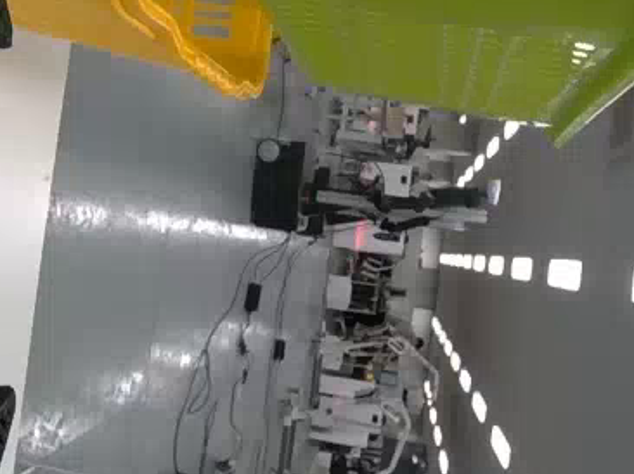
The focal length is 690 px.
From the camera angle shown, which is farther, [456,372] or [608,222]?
[456,372]

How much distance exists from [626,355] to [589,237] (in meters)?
1.348

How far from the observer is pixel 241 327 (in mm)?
4731

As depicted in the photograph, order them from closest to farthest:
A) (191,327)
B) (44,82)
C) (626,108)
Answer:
(44,82) < (191,327) < (626,108)

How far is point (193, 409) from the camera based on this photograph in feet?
12.347

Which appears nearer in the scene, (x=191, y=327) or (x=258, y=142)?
(x=191, y=327)

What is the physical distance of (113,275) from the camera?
2503mm

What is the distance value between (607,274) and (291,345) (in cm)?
310.6

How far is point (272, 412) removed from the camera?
6448 millimetres

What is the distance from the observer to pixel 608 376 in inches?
206.38

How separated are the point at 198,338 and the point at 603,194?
3.744m

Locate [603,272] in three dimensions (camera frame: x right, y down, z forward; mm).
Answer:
(2280, 281, 5552)

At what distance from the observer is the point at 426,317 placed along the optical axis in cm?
903.9

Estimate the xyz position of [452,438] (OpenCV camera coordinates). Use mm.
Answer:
(1890, 2825, 9726)

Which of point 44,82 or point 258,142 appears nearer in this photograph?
point 44,82

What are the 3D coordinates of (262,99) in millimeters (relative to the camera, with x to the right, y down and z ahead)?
(-366, -922, 4522)

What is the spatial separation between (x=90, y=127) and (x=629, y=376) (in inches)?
162.64

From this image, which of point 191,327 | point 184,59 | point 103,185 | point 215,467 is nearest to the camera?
point 184,59

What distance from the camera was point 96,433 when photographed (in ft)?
8.228

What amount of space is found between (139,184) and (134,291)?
43.4 centimetres

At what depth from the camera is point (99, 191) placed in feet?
7.564

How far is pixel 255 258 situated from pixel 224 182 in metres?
1.142

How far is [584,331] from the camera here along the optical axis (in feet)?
19.364
